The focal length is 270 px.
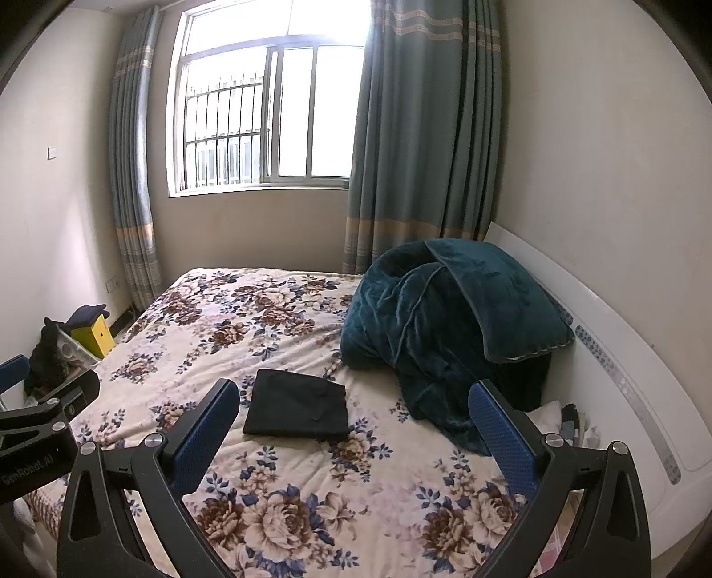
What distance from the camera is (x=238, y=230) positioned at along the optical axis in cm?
165.1

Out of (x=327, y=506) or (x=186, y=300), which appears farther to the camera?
(x=186, y=300)

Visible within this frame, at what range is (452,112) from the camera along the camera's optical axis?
3.857 feet

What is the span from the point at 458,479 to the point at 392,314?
0.59 meters

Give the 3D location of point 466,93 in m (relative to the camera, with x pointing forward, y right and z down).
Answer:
(1.103, 0.616, -1.147)

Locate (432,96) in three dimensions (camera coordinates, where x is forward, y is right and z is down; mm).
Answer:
(1168, 426, -1127)

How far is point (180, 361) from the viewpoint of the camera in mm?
855

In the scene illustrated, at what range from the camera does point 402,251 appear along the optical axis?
1.17 m

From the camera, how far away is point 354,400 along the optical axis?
0.82 metres

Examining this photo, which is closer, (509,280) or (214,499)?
(214,499)

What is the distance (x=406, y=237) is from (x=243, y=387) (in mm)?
1205

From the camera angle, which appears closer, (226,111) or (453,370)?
(453,370)

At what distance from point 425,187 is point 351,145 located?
1.775ft

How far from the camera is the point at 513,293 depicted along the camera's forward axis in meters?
0.77

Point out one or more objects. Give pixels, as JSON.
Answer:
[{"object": "white headboard", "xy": [623, 356]}]

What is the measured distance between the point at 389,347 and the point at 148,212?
1.81 m

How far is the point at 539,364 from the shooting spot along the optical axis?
0.80m

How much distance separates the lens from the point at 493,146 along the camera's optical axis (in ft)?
4.13
